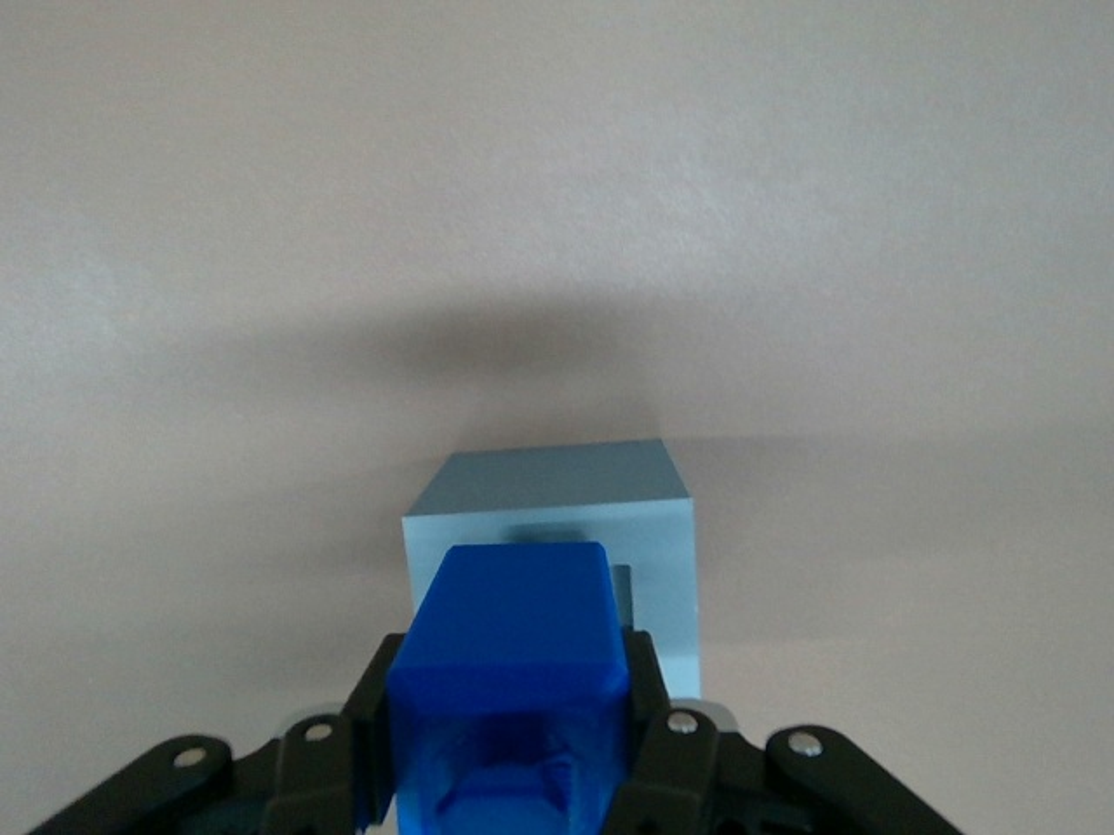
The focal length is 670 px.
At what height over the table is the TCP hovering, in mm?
136
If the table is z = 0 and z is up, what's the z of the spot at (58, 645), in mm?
0
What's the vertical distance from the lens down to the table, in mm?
277
